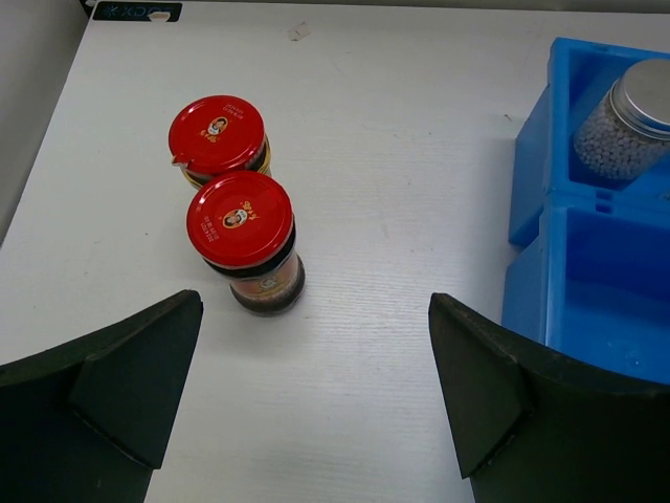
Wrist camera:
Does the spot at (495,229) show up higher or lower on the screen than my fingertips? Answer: Higher.
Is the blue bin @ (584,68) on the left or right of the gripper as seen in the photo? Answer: Right.
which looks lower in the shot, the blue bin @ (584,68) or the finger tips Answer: The finger tips.
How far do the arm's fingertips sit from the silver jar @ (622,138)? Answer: Roughly 25.9cm.
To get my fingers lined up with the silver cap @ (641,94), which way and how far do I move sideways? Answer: Right by 20.6cm.
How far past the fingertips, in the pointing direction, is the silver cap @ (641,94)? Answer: Roughly 16.5cm.
